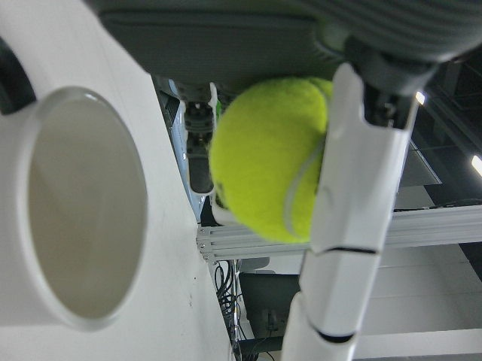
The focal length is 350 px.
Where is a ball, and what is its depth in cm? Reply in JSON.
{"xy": [271, 162], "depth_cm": 9.9}
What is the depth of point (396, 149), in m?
0.076
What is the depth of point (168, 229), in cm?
48.3
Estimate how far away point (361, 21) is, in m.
0.060
